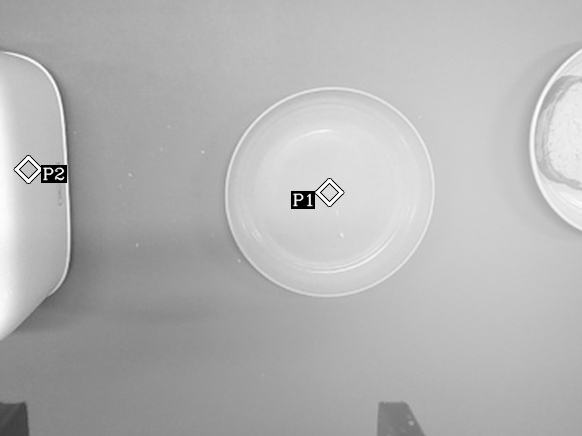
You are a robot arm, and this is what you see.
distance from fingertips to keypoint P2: 320 mm
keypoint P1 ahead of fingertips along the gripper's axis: 410 mm
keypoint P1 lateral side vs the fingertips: right
